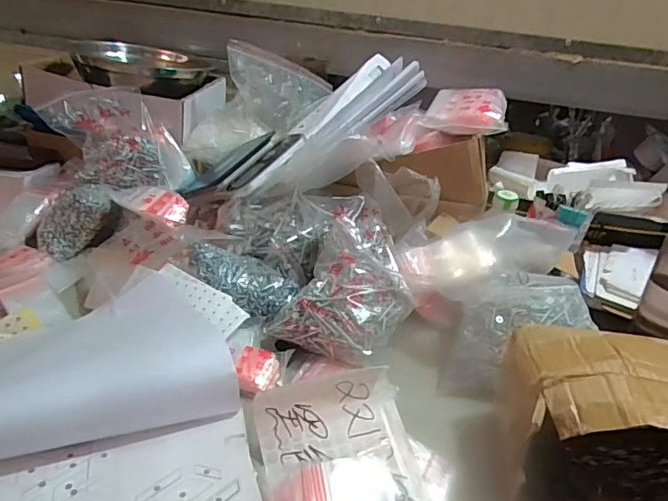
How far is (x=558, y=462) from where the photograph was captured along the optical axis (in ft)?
1.38

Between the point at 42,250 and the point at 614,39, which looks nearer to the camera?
the point at 42,250

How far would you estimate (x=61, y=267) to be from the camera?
65.8 centimetres

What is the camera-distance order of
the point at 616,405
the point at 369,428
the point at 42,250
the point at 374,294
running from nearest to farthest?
the point at 616,405
the point at 369,428
the point at 374,294
the point at 42,250

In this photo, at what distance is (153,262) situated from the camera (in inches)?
23.36

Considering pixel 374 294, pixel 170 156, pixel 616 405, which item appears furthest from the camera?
pixel 170 156

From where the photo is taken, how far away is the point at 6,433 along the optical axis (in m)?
0.39

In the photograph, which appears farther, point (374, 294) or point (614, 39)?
point (614, 39)

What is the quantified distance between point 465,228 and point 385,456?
0.33 meters

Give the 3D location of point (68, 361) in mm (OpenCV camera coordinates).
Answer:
(-241, 101, 460)

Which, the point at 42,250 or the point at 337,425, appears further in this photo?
the point at 42,250

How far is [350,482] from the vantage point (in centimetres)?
39.9

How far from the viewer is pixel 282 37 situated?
3.072ft

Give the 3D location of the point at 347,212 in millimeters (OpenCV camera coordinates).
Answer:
(17, -49, 661)

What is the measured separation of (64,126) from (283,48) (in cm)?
42.1

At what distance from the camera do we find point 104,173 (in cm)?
71.0

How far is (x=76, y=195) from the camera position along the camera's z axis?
0.68 meters

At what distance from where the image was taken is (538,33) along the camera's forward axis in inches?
34.59

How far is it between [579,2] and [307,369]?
29.93 inches

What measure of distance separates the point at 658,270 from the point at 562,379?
0.885 ft

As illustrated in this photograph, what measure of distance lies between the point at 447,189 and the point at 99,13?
78.1cm

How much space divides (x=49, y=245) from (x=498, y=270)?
589mm

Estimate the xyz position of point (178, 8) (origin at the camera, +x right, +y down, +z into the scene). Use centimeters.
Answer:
(-29.6, -45.9, 96.3)
